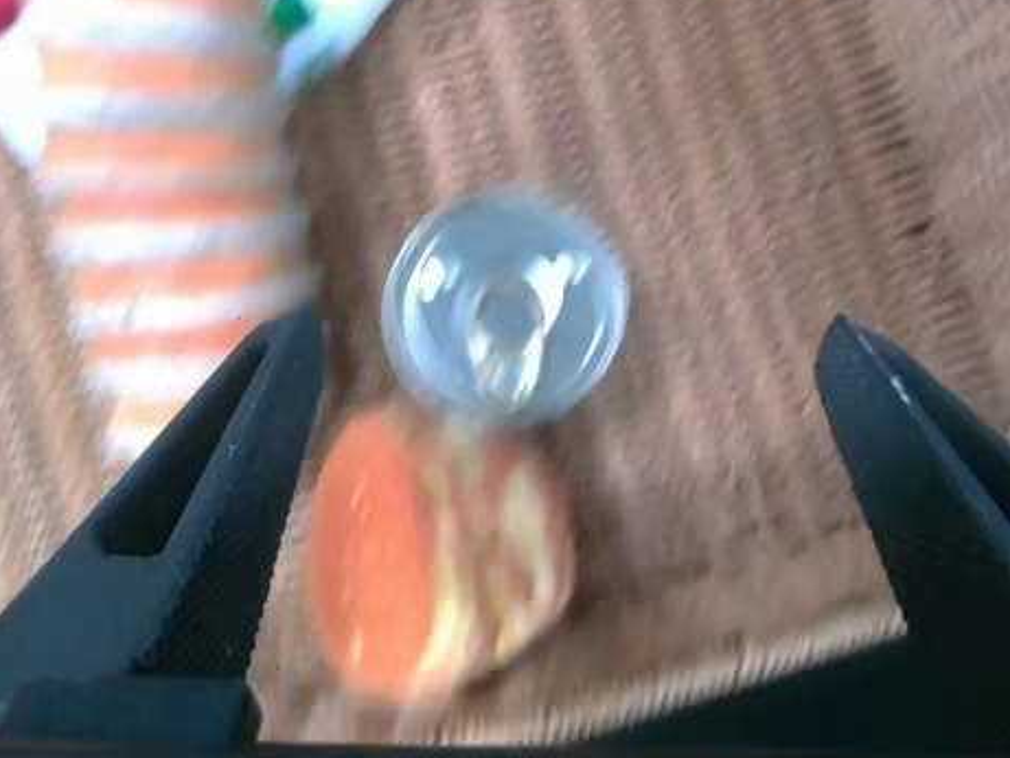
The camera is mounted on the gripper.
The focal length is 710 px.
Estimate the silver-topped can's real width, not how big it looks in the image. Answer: 65 mm
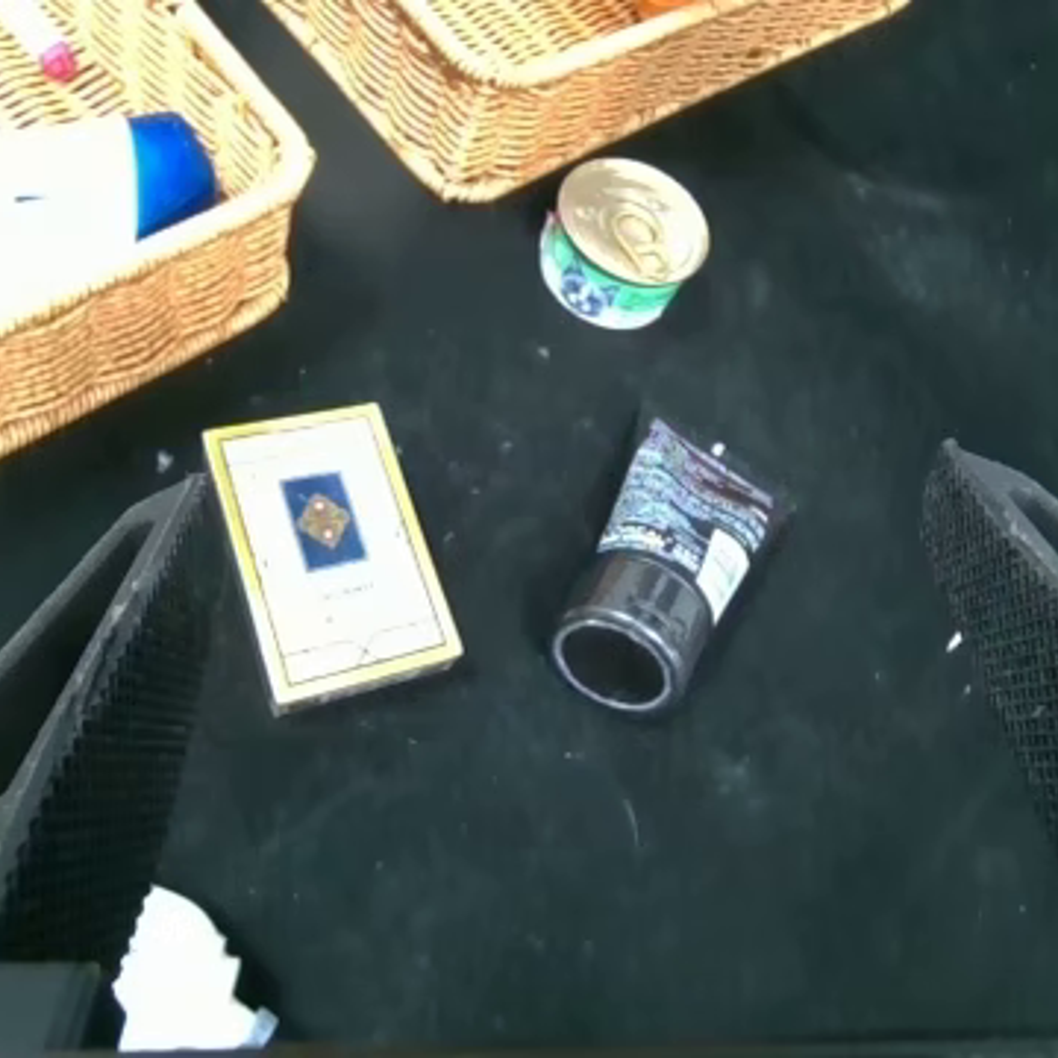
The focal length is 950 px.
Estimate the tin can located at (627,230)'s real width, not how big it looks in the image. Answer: 57 mm
